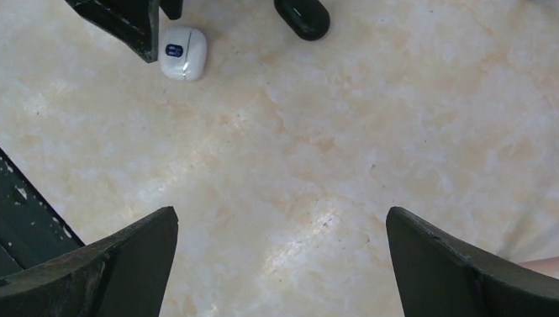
From the lens, the spot at (202, 162) is about 0.401 meters away.
In this image, the depth of the spot at (51, 33) is roughly 0.393 meters.
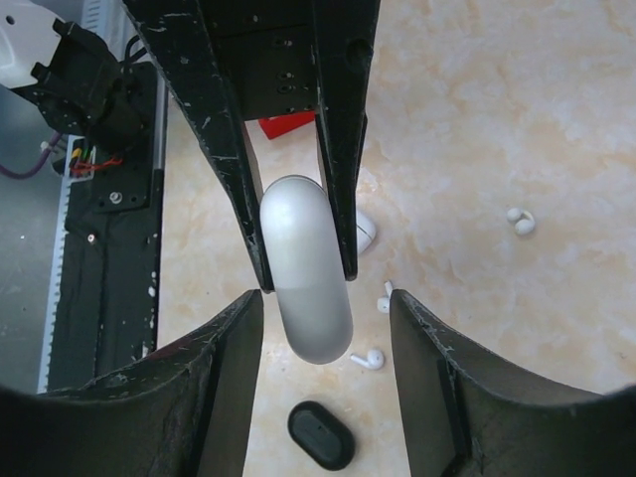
From the lens, the spot at (190, 399) is about 0.072 meters away.
In this image, the depth of the spot at (459, 315) is roughly 0.396 meters.
